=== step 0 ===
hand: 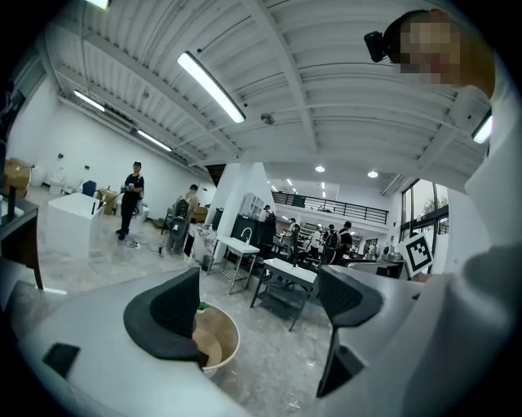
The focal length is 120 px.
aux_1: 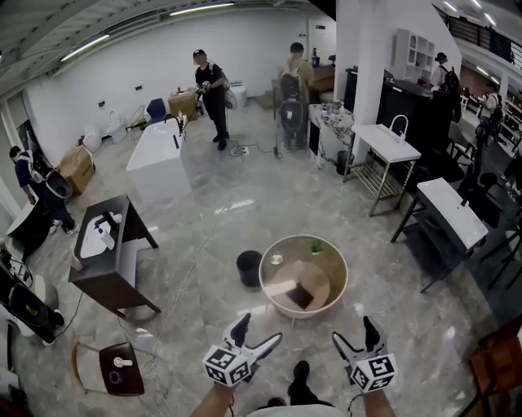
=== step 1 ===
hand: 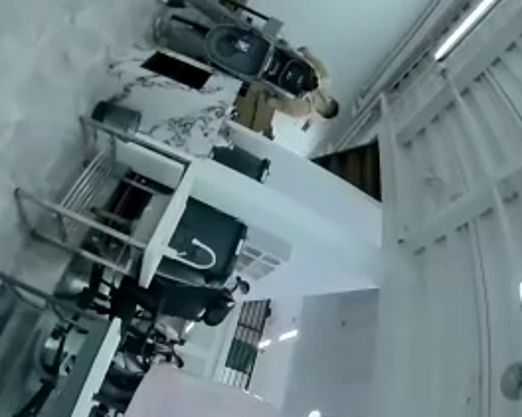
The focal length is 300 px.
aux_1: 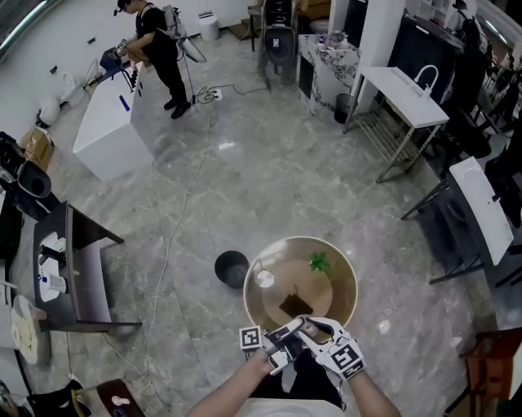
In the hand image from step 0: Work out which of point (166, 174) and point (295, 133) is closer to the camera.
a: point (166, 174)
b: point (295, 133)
b

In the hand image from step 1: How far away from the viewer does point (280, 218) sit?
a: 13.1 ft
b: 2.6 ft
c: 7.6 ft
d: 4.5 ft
c

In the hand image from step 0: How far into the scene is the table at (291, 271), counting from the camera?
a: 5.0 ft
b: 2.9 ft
a

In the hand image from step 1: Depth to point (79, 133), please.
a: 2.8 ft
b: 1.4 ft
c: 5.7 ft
c

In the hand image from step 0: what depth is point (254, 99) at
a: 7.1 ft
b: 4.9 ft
b

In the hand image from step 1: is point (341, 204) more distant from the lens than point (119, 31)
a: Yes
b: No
a

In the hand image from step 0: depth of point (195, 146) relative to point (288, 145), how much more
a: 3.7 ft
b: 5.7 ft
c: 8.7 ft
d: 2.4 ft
a

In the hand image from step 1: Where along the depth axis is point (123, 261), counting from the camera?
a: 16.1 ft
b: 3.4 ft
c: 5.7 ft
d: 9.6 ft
c

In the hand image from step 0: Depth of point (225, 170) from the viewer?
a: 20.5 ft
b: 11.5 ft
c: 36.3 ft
b

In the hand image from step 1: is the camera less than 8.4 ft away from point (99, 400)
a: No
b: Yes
b

